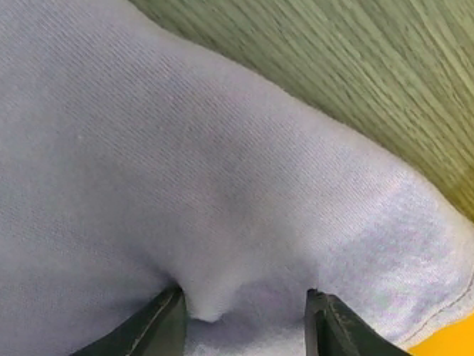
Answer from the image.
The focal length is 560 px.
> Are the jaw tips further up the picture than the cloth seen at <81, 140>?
No.
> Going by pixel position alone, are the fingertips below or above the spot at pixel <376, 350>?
The fingertips appear above the spot at pixel <376, 350> in the photo.
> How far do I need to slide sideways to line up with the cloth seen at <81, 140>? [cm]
For the fingers to line up with the cloth seen at <81, 140>, the hand should shift 3.2 cm left.
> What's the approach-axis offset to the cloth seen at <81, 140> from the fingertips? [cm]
Counting only the direction the gripper points, the cloth seen at <81, 140> is ahead of the jaw tips by 0.7 cm.
